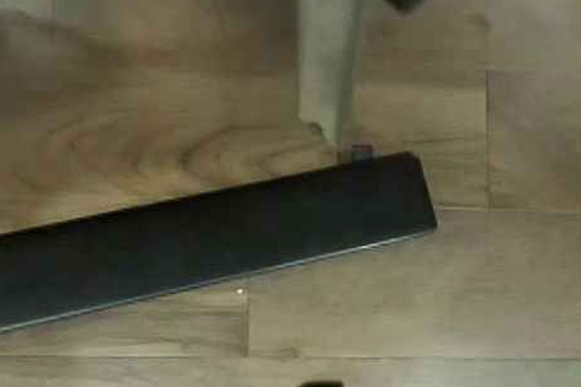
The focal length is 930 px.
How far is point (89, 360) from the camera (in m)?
0.862
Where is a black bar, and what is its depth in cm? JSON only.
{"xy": [24, 278], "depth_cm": 77.0}
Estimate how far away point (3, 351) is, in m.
0.851
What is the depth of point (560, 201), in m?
0.961
